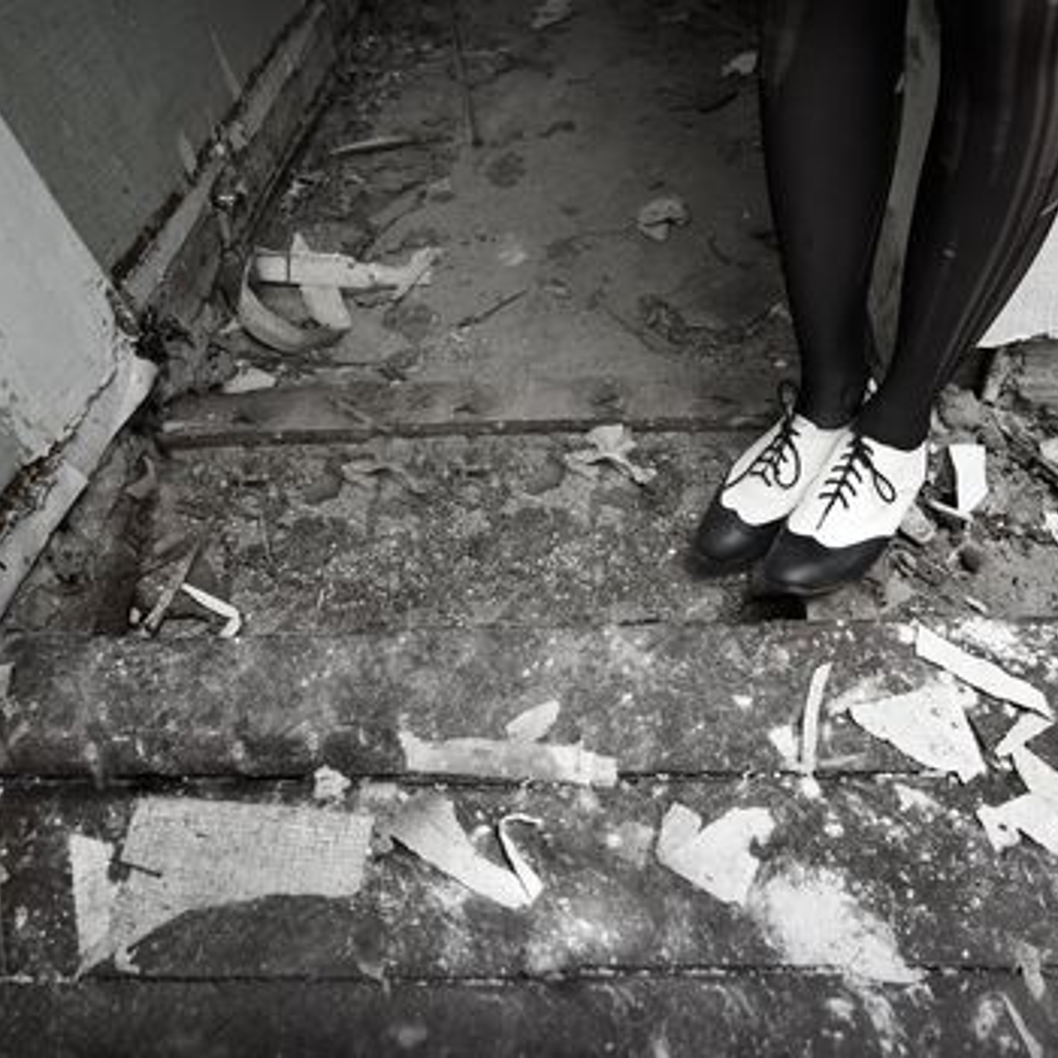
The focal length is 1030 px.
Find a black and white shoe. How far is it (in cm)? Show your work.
Position in the image: (763, 491)
Edge pixels: (705, 569), (811, 421)
Span in the image = √((811 - 705)² + (569 - 421)²) = 182 px
Physical span ≈ 22.1 cm
Depth = focal length × physical span / span in the image = 1030 × 22.1 / 182 = 125.1 cm
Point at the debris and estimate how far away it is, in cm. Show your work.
Position in the image: (228, 860)
Edge pixels: (77, 899), (370, 829)
Span in the image = √((370 - 77)² + (899 - 829)²) = 301 px
Physical span ≈ 27.6 cm
Depth = focal length × physical span / span in the image = 1030 × 27.6 / 301 = 94.4 cm
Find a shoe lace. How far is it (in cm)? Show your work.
Position in the image: (778, 451)
Edge pixels: (769, 485), (793, 388)
Span in the image = √((793 - 769)² + (485 - 388)²) = 100 px
Physical span ≈ 12.1 cm
Depth = focal length × physical span / span in the image = 1030 × 12.1 / 100 = 124.6 cm
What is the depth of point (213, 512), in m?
1.432
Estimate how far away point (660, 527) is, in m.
1.349
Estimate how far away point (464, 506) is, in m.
1.409
